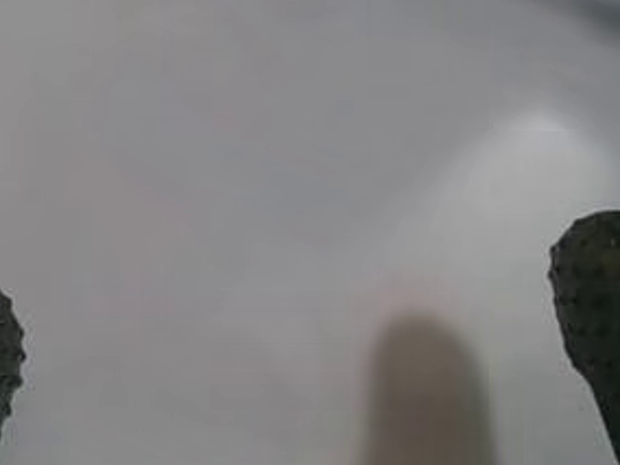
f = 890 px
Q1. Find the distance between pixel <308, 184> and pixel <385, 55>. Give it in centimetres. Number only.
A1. 3.8

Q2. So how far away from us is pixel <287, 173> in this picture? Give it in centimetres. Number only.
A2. 14.6

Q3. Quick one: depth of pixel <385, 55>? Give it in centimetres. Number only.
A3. 17.0

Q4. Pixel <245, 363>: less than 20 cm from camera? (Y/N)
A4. Y

